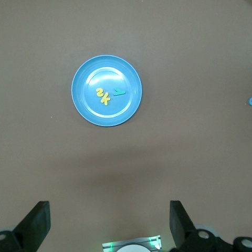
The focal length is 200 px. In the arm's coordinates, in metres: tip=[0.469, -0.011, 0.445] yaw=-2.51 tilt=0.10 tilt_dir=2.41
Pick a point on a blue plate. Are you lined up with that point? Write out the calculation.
Blue plate: pixel (106, 112)
Going straight down, the gripper lands at: (116, 122)
Gap right in the image: about -0.029 m
Gap up in the image: about 0.025 m
Image right, in the arm's axes = (cos(yaw), sin(yaw)) = (cos(-2.51), sin(-2.51)) = (-0.807, -0.590)
Image up, in the arm's axes = (-sin(yaw), cos(yaw)) = (0.590, -0.807)
Move = gap right * image right + gap up * image up = -0.029 * (-0.807, -0.590) + 0.025 * (0.590, -0.807) = (0.038, -0.003) m
Target = tip + move = (0.469, -0.011) + (0.038, -0.003) = (0.507, -0.014) m
Length of the move = sqrt(0.038^2 + (-0.003)^2) = 0.038 m
Lined up (within 0.02 m)? 0.038 >= 0.02, so no
